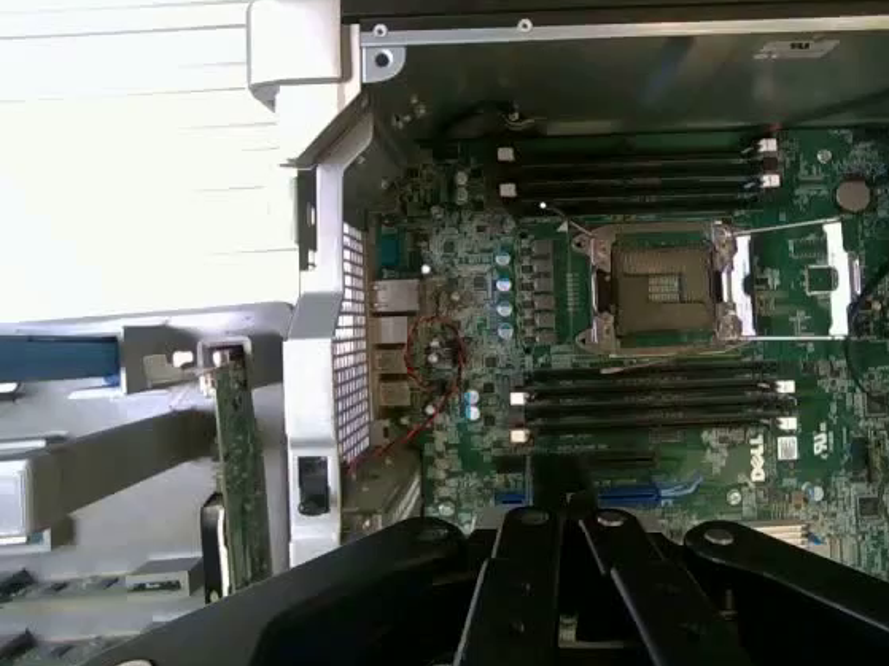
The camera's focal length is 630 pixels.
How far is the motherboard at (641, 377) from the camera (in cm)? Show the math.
Actual span ≈ 22.4 cm
Edge pixels: (635, 138), (646, 519)
Span in the image = √((646 - 635)² + (519 - 138)²) = 381 px
Distance from the camera = focal length × actual span / span in the image = 630 × 22.4 / 381 = 37.0 cm
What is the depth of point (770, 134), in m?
0.36
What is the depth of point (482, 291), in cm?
36.7
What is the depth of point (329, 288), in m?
0.23
